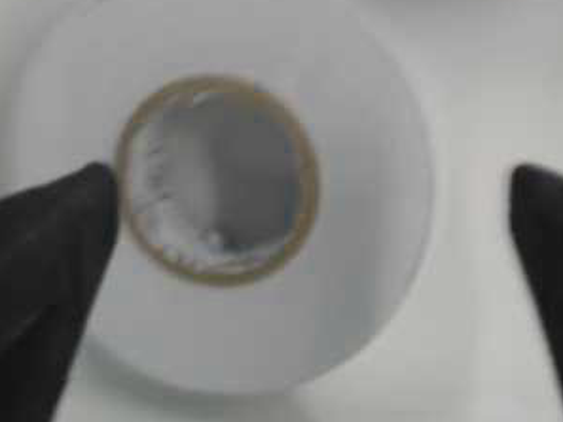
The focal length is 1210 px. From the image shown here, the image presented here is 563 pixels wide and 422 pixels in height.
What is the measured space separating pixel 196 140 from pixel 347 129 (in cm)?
2.7

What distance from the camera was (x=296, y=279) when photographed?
0.696ft

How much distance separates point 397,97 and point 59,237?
0.256ft

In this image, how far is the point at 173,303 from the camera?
215mm

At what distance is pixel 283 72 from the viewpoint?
0.680 feet

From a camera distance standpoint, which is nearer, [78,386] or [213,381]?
[213,381]

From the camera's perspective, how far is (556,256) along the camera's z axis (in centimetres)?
14.5

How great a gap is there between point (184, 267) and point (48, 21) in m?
0.057

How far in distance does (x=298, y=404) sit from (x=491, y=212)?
0.051m

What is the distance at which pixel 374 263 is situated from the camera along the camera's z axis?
21.0cm

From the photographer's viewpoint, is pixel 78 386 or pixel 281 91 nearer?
pixel 281 91

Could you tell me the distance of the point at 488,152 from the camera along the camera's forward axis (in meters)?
0.218

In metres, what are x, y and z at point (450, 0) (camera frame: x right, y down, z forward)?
(0.030, -0.038, 0.217)

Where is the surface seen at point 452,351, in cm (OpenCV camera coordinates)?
(3.1, 2.6, 22.3)

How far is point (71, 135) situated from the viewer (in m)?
0.213

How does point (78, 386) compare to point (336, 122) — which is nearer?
point (336, 122)

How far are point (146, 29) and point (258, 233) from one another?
0.043 metres

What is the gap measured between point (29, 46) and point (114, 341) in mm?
61

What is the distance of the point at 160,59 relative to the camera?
0.684 ft

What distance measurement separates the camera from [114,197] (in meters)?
0.174

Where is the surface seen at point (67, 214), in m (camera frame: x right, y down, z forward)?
(-0.026, 0.000, 0.147)
